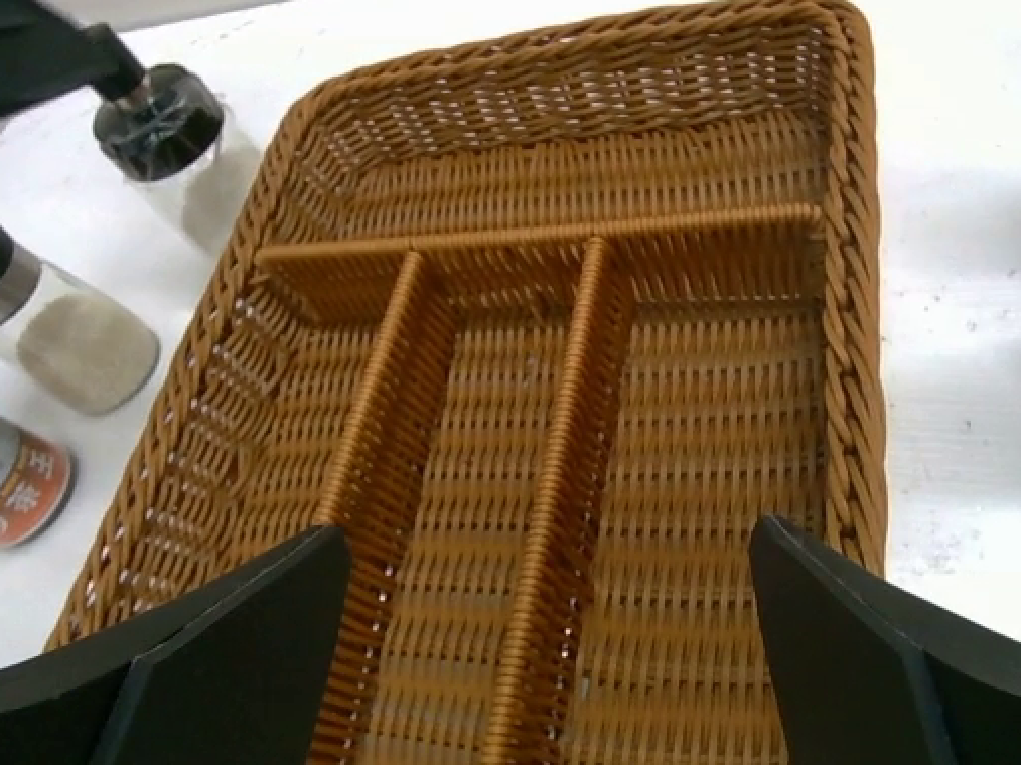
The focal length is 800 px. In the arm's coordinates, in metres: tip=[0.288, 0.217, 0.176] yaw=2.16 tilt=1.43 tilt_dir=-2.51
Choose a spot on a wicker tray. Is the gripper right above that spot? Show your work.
Wicker tray: at (536, 325)
Where the gripper would land: (696, 710)
Offset right in the picture ~ -0.056 m
Offset up in the picture ~ 0.174 m
Picture right, in the arm's axes = (cos(yaw), sin(yaw)) = (cos(2.16), sin(2.16)) = (-0.556, 0.831)
Picture up, in the arm's axes = (-sin(yaw), cos(yaw)) = (-0.831, -0.556)
Move = offset right * picture right + offset up * picture up = -0.056 * (-0.556, 0.831) + 0.174 * (-0.831, -0.556) = (-0.113, -0.143) m
Goal = tip + move = (0.288, 0.217) + (-0.113, -0.143) = (0.175, 0.074) m
Length of the move = sqrt((-0.113)**2 + (-0.143)**2) = 0.182 m
Lined up (within 0.02 m)? 0.182 >= 0.02, so no
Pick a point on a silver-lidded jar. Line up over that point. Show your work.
Silver-lidded jar: at (31, 311)
Where the gripper would land: (696, 710)
Offset right in the picture ~ -0.298 m
Offset up in the picture ~ 0.199 m
Picture right, in the arm's axes = (cos(yaw), sin(yaw)) = (cos(2.16), sin(2.16)) = (-0.556, 0.831)
Picture up, in the arm's axes = (-sin(yaw), cos(yaw)) = (-0.831, -0.556)
Move = offset right * picture right + offset up * picture up = -0.298 * (-0.556, 0.831) + 0.199 * (-0.831, -0.556) = (0.000, -0.358) m
Goal = tip + move = (0.288, 0.217) + (0.000, -0.358) = (0.288, -0.141) m
Length of the move = sqrt(0.000**2 + (-0.358)**2) = 0.358 m
Lined up before the move (within 0.02 m)? 0.358 >= 0.02, so no
